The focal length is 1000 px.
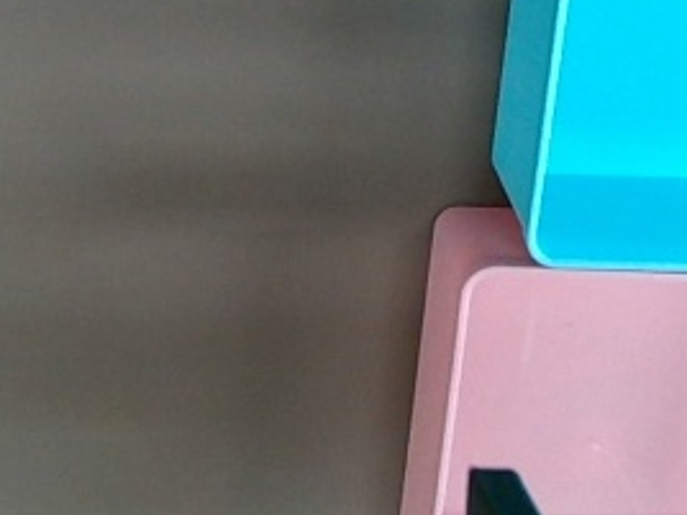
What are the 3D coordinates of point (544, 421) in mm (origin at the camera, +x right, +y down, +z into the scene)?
(118, 96, 620)

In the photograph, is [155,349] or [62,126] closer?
[62,126]

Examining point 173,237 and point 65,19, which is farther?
point 173,237

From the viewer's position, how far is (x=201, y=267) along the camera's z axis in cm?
55.5

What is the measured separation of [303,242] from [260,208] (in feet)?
0.103

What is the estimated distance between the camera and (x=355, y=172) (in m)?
0.543

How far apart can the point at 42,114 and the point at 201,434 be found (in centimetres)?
21.3

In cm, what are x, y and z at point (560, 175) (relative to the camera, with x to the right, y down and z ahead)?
(11.8, -4.6, 55.9)

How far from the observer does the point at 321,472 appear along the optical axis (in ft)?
2.029

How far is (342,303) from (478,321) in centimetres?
7.9

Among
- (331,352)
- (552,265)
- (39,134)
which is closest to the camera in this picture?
(552,265)

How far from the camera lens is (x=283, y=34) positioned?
1.665 ft

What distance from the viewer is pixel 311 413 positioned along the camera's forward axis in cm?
60.1

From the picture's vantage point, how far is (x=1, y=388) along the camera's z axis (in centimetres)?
57.1

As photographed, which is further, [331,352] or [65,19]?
[331,352]

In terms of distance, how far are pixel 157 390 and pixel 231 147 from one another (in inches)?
6.07

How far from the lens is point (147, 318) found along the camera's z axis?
564mm

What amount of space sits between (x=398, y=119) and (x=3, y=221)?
22.2 centimetres

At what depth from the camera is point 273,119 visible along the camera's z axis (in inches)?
20.68

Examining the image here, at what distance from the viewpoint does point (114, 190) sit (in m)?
0.530

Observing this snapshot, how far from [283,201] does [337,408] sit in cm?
13.5

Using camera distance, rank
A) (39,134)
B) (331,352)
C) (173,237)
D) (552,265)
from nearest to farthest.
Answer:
(552,265) → (39,134) → (173,237) → (331,352)

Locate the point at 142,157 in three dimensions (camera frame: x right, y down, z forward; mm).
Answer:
(-108, -54, 525)
